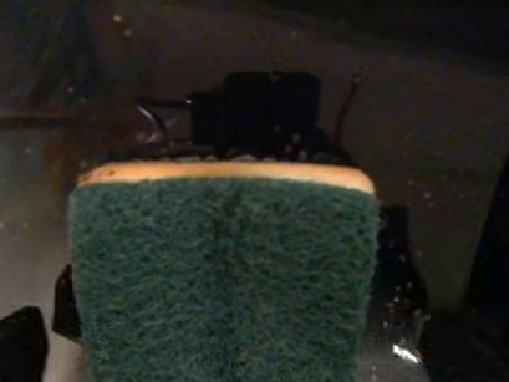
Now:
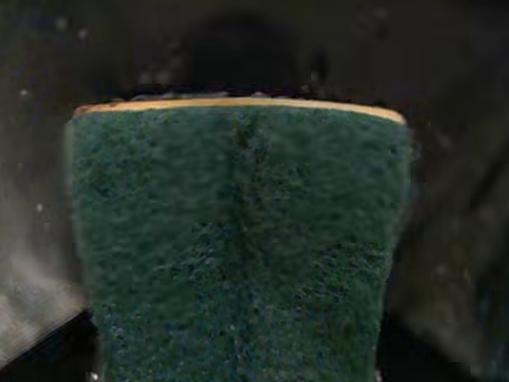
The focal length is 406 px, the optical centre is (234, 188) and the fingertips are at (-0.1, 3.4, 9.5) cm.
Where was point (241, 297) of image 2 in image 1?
[227, 350]
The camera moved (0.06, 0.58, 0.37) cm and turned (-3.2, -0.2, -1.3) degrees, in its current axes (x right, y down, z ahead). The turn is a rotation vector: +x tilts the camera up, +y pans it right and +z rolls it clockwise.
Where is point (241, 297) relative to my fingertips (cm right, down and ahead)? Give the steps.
Match in image 1: (227, 350)
Lens distortion: small
Corrected for the turn = (227, 350) rotated by (3.2, 0.2, 1.3) degrees = (225, 324)
Disparity in y = 324 - 297 = 27 px
Pixels from centre = 324 - 188 = 136 px
Depth = (focal length * move down - pixels from centre * move ahead) / disparity = (406 * 0.58 - 136 * 0.37) / 27 = (235.48 - 50.32) / 27 = 185.16 / 27 = 6.9 cm
Right of the camera = (x - centre x) * depth / focal length = (241 - 234) * 6.9 / 406 = 0.1 cm
Down from the camera = (y - centre y) * depth / focal length = (297 - 188) * 6.9 / 406 = 1.9 cm
Offset = (right, down, depth) - fingertips = (0.1, 1.9, 6.9) - (-0.1, 3.4, 9.5) = (0.2, -1.5, -2.6) cm
Between the fingers? no
